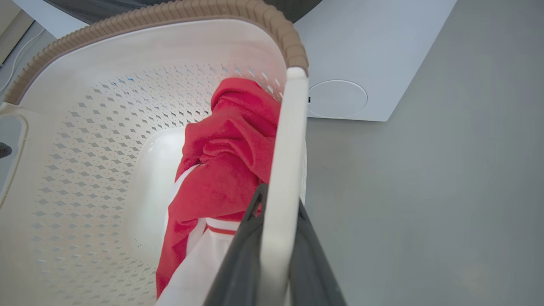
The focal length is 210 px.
Prompt: What's the distance to the spot at pixel (132,88) from the camera position?
Response: 220 mm

Prompt: what is distance of the spot at pixel (491,239) to the camera
Response: 317 mm

Prompt: What depth does the camera see the spot at pixel (160,104) at?
Response: 240 mm

